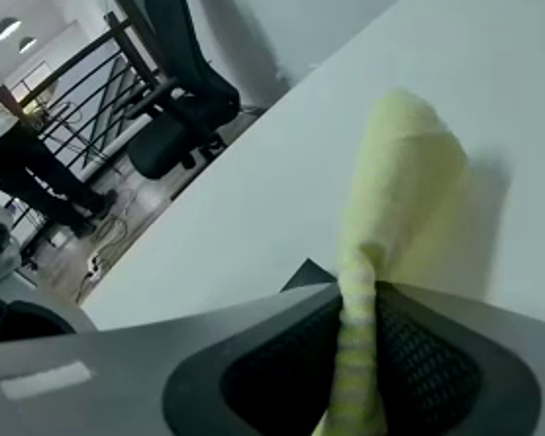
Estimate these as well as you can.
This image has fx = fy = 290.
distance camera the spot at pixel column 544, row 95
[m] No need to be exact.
0.12

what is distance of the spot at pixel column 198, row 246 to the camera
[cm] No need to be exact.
22

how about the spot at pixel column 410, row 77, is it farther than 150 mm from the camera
Yes.

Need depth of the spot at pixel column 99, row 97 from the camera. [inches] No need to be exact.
126

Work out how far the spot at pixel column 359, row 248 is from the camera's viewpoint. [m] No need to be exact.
0.11

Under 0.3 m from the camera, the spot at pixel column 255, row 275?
Yes.

